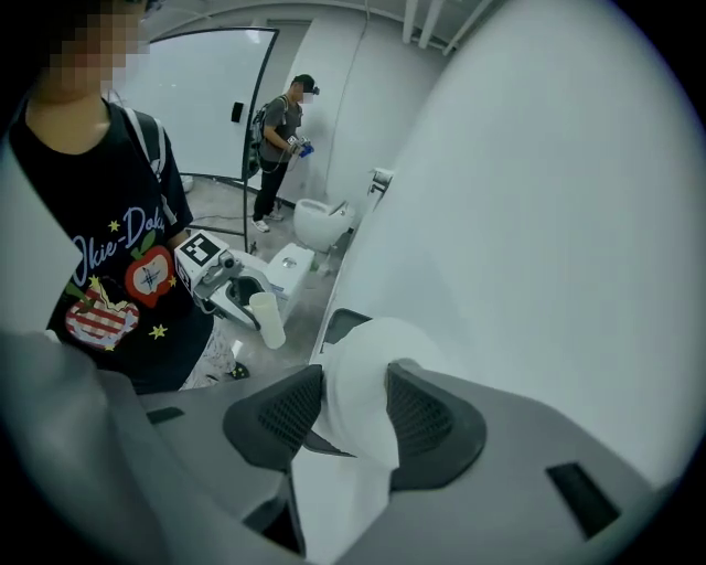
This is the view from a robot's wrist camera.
The spot at pixel column 473, row 246 further away than the spot at pixel column 416, row 380?
[a] No [b] Yes
[b]
Distance of the spot at pixel column 367, row 137 from the lens?
[a] 2.298 meters [b] 1.529 meters
[b]
What's the depth of the spot at pixel column 387, row 150 in this frame?
[a] 5.986 meters [b] 11.804 meters [c] 1.540 meters [d] 3.036 meters
[c]
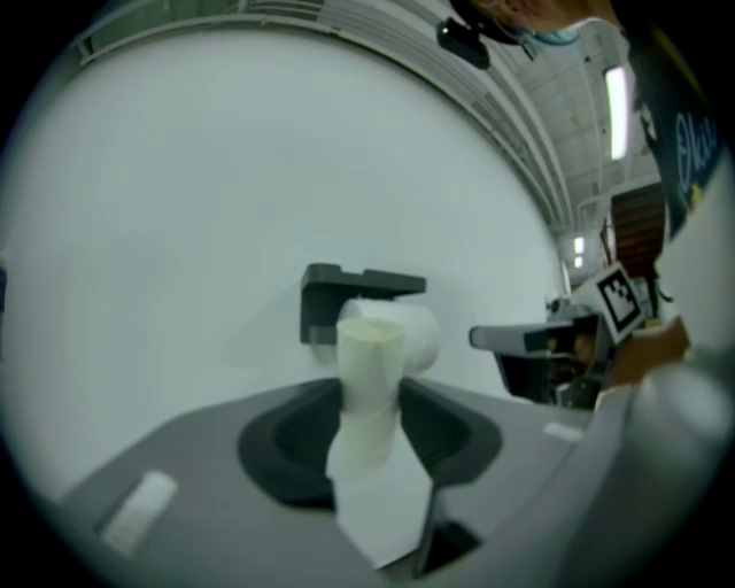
The spot at pixel column 356, row 427 further away than the spot at pixel column 462, row 337?
[a] No [b] Yes
[a]
Distance of the slim cream tube at column 370, row 380 from the lens?
[a] 0.052 meters [b] 0.032 meters [c] 0.019 meters [d] 0.087 meters
[d]
What's the depth of the spot at pixel column 239, row 300 in this frame?
[a] 0.449 meters [b] 0.206 meters
[b]
